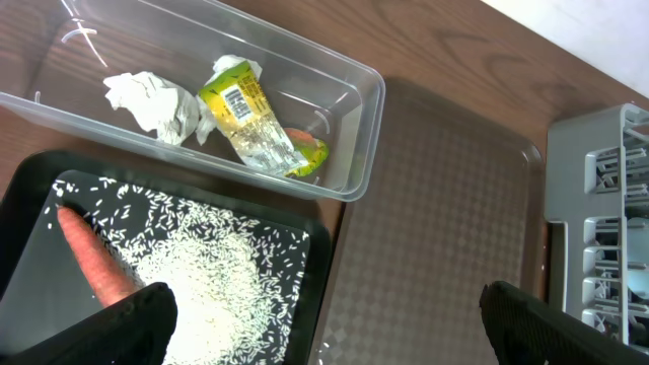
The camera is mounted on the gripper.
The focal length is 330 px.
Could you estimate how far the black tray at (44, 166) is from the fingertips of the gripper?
32.5 cm.
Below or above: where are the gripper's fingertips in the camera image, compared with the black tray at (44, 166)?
Below.
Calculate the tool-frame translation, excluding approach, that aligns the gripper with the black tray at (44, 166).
Left 25.4 cm, then down 4.3 cm.
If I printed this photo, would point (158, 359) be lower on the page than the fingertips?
Yes.
